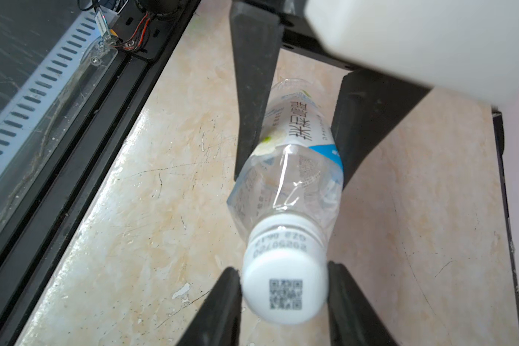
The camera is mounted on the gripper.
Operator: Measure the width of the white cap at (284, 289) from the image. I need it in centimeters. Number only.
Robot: 2.9
